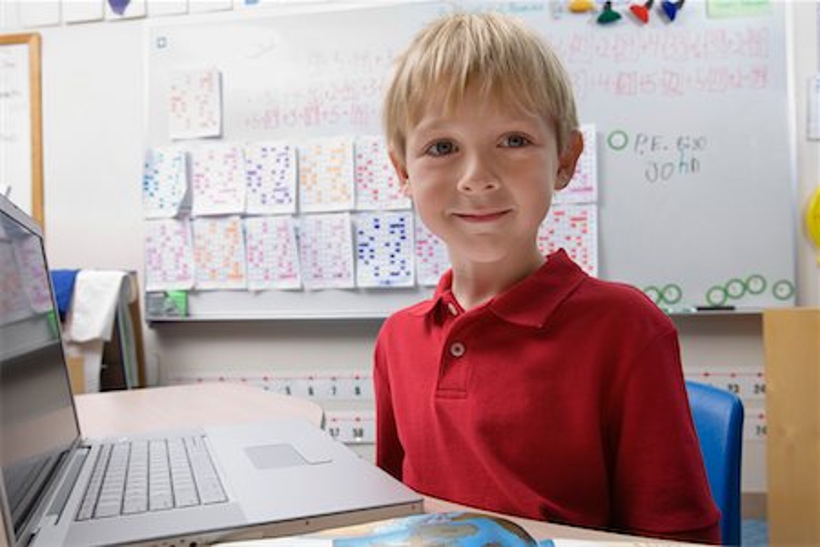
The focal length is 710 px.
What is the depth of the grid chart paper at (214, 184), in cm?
240.4
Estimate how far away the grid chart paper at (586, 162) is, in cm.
218.9
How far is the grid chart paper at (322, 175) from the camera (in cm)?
234.2
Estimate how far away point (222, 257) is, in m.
2.404
